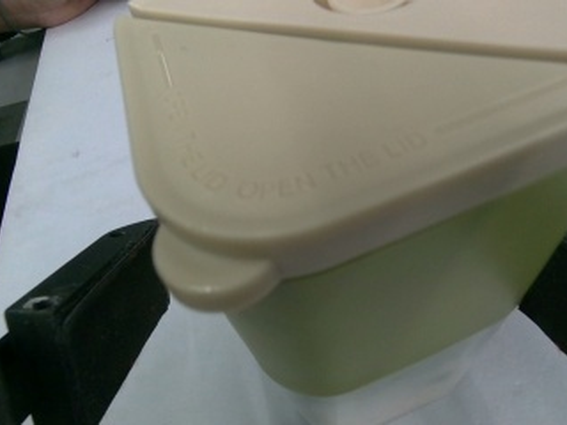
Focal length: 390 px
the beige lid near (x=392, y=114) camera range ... 3.7 cm.
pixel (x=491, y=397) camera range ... 12.6 cm.
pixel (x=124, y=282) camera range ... 7.6 cm.
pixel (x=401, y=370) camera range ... 6.8 cm.
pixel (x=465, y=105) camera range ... 3.7 cm.
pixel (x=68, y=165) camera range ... 24.4 cm.
